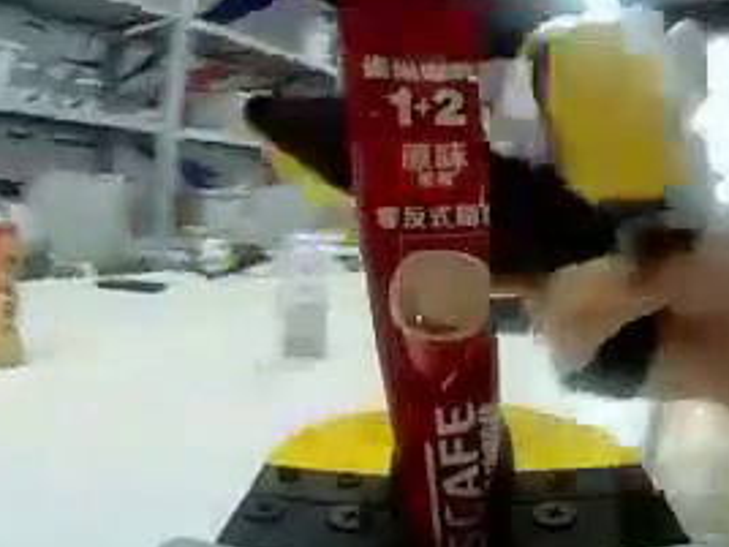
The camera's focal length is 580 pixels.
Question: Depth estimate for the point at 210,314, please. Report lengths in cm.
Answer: 102.1 centimeters.

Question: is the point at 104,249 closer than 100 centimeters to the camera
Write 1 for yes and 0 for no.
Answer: 0

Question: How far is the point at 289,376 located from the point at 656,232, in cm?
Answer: 56.9 centimeters.

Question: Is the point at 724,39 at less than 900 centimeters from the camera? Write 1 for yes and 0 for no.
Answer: 1

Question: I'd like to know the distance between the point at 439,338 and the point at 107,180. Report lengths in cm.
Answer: 268.0 centimeters.

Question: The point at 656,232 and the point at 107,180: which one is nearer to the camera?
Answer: The point at 656,232.

